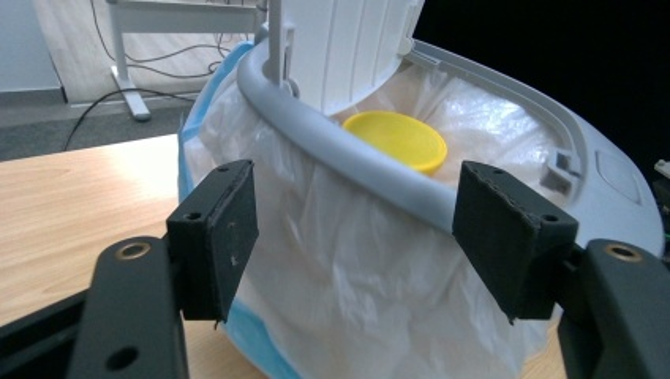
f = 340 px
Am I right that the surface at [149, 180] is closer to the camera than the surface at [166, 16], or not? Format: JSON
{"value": true}
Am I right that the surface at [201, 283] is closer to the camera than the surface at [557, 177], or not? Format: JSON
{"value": true}
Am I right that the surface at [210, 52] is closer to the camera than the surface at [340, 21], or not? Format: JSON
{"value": false}
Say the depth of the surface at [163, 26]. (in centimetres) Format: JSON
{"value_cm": 162.6}
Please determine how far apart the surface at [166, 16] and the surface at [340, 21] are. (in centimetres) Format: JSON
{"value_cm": 179.4}
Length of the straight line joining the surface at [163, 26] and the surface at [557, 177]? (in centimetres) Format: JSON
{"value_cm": 189.5}
